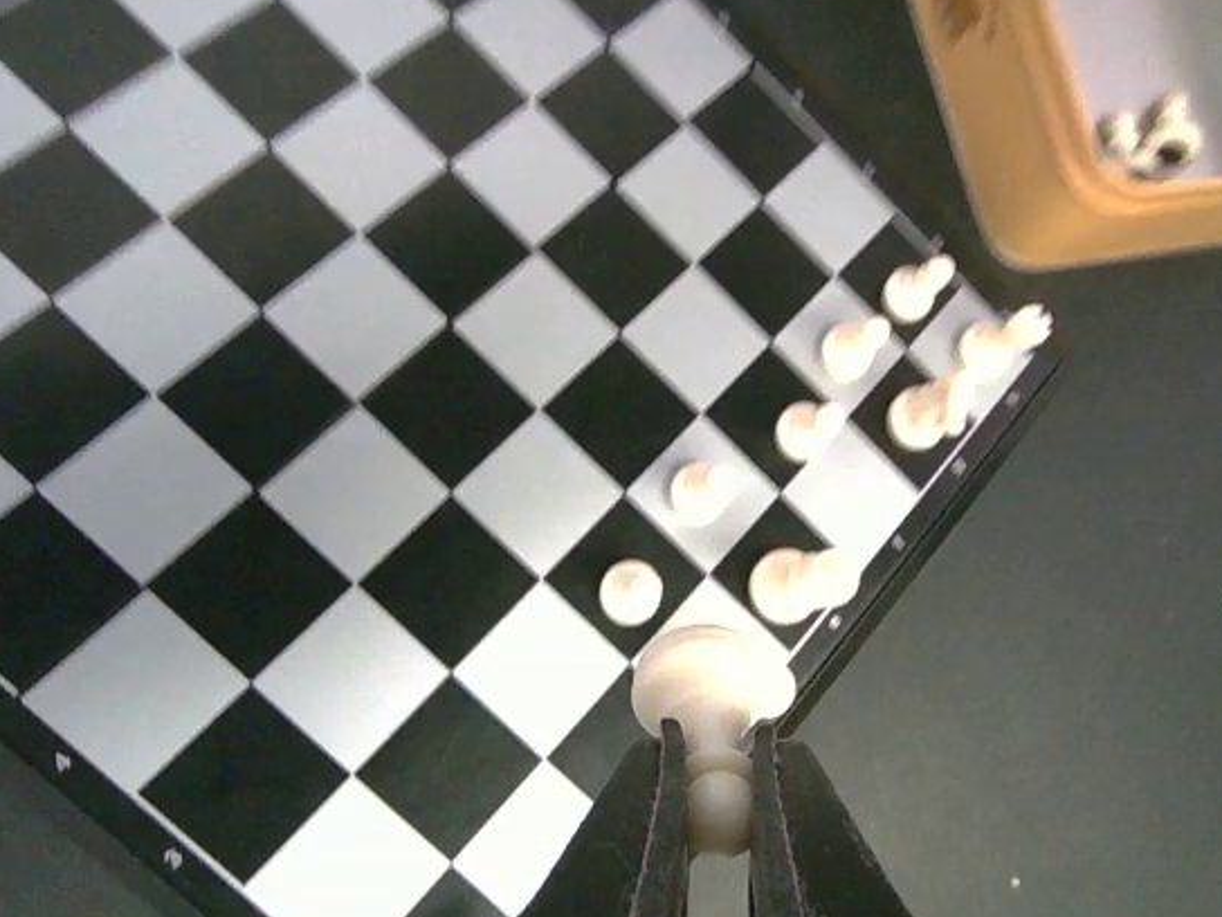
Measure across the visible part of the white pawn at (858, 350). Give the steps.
Physical size ≈ 1.9 cm
Endpoints: (820, 358), (884, 345)
Size in pixels = sqrt((884 - 820)^2 + (358 - 345)^2) = 65 px
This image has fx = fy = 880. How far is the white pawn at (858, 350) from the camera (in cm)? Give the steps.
Depth = focal length * physical size / size in pixels = 880 * 1.9 / 65 = 25.7 cm
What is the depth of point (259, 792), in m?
0.199
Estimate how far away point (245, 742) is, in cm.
19.9
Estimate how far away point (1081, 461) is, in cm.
30.2
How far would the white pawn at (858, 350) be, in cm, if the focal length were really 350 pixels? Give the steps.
Depth = focal length * physical size / size in pixels = 350 * 1.9 / 65 = 10.2 cm
